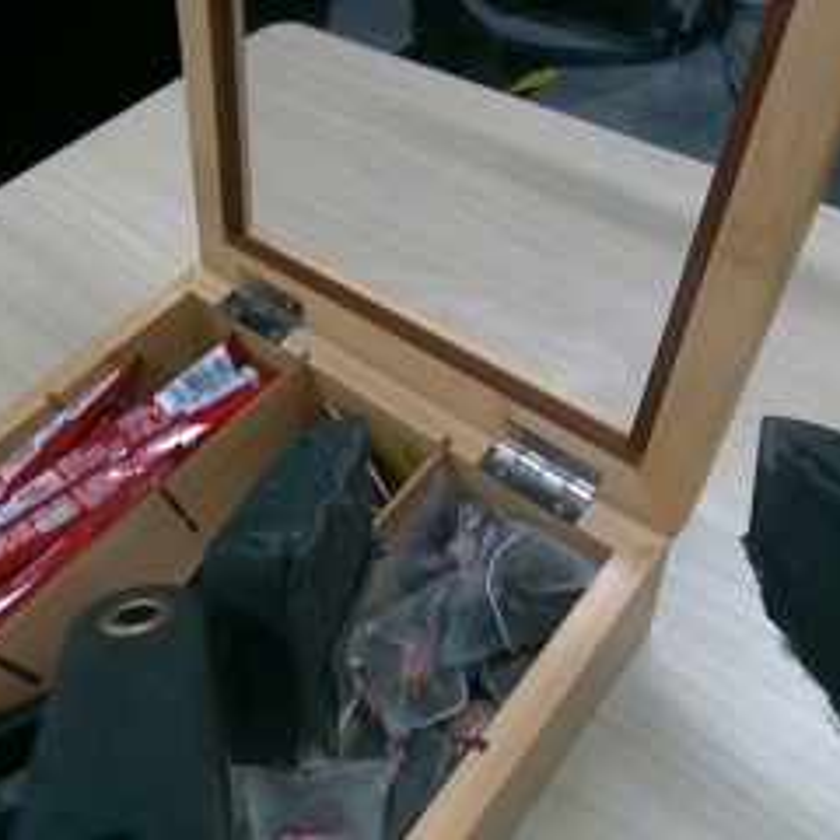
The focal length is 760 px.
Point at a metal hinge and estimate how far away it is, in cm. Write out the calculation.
Location: (526, 463)
Endpoints: (494, 444), (591, 500)
Apparent size = √((591 - 494)² + (500 - 444)²) = 112 px
True size ≈ 3.8 cm
Distance = focal length · true size / apparent size = 760 · 3.8 / 112 = 25.8 cm
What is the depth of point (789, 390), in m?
0.351
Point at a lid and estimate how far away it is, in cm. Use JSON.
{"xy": [505, 204], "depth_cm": 23.1}
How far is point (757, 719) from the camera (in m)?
0.268
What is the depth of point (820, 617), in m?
0.079
